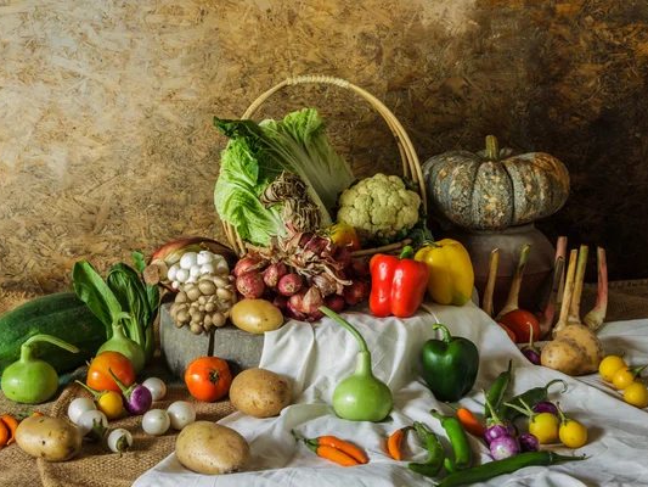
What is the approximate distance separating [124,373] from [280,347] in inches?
25.1

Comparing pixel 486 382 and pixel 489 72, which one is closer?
pixel 486 382

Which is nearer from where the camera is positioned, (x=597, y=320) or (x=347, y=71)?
(x=597, y=320)

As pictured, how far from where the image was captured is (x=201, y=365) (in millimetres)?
3067

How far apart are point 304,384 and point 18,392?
1122 mm

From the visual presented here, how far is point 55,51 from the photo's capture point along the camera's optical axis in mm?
4314

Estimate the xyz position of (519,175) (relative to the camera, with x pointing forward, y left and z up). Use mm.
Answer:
(3814, -958, 330)

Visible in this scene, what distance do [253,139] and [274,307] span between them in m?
0.92

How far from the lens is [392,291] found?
315 cm

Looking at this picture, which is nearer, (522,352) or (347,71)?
(522,352)

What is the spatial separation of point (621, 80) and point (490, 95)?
78 cm

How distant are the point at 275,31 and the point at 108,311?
1.87m

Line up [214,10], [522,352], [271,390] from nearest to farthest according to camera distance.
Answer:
1. [271,390]
2. [522,352]
3. [214,10]

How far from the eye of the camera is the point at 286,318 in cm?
316

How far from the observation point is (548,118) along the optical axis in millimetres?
4649

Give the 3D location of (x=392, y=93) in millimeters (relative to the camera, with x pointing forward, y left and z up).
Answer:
(4548, -397, 875)

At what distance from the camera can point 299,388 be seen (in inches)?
118

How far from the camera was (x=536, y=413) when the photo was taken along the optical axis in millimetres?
2746

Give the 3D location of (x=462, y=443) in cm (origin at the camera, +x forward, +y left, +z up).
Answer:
(253, -45, -65)

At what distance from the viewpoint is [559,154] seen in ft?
15.4

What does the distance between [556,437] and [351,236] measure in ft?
4.27

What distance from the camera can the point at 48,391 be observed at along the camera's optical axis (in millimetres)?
3121

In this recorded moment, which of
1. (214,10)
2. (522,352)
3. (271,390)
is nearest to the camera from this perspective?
(271,390)
